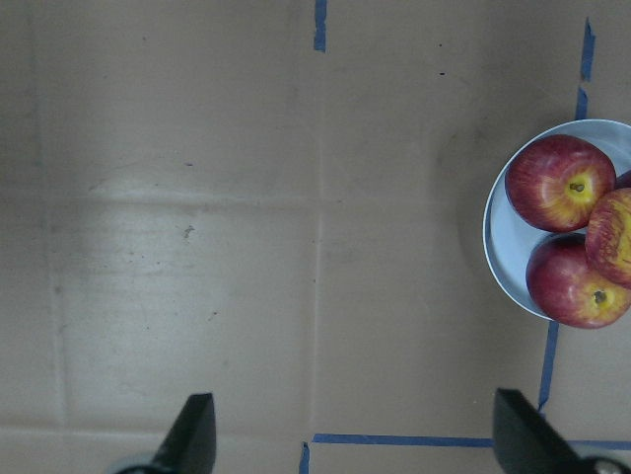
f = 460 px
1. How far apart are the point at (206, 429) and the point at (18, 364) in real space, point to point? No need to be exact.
16 inches
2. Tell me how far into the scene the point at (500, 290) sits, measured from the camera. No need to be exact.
17 inches
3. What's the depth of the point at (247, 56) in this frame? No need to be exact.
16 inches
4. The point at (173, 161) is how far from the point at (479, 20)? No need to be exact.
12 inches
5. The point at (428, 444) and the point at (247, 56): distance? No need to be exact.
16 inches
